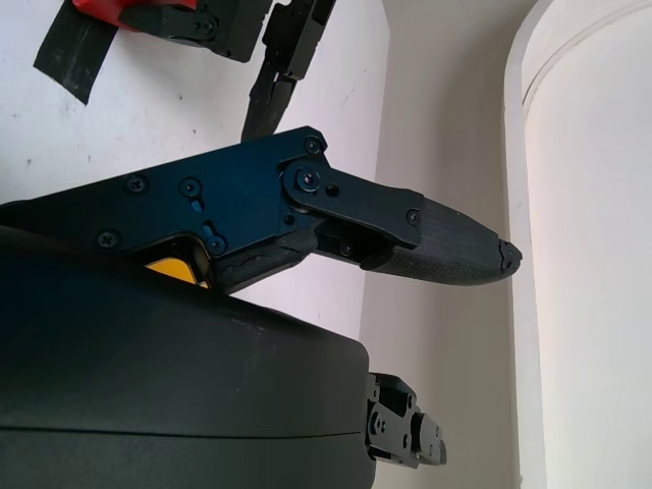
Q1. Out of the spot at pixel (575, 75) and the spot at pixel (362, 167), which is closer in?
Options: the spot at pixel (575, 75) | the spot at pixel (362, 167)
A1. the spot at pixel (362, 167)

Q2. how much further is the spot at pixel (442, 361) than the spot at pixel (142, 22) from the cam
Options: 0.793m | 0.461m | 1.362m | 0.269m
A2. 0.461m

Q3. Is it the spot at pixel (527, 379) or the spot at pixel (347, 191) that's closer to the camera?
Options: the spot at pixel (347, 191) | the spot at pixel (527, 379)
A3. the spot at pixel (347, 191)

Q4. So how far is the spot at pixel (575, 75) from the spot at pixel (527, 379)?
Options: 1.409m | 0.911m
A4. 0.911m

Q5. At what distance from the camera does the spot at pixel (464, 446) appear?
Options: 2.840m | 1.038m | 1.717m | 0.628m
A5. 0.628m

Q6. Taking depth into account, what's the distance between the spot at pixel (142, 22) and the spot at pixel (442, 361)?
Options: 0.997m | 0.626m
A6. 0.626m

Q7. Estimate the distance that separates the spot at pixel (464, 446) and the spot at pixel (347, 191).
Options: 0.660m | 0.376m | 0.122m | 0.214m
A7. 0.660m

